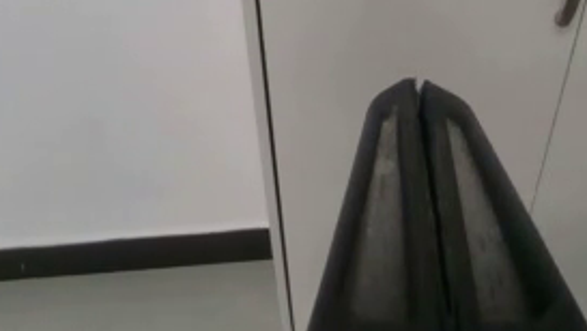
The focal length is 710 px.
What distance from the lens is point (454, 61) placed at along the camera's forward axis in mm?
473

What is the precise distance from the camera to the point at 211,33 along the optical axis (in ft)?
2.476

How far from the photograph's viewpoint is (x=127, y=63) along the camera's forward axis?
77.7cm

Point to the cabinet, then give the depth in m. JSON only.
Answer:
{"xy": [579, 63], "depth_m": 0.486}

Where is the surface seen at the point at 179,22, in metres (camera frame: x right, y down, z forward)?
(-0.117, -0.149, 0.744)

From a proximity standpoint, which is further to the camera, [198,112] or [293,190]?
[198,112]

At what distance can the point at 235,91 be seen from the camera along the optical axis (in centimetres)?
80.9

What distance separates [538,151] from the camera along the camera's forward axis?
1.807ft

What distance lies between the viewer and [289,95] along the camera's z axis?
476mm

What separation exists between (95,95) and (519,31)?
20.00 inches

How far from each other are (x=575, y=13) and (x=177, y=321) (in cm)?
69.4

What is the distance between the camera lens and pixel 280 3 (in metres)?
0.423

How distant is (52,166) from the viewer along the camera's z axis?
0.883 metres

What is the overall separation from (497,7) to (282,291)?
325mm

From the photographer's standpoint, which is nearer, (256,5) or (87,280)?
(256,5)

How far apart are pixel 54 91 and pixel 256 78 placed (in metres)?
0.420

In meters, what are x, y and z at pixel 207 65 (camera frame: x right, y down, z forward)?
(-0.092, -0.110, 0.785)

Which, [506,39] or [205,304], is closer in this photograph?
[506,39]
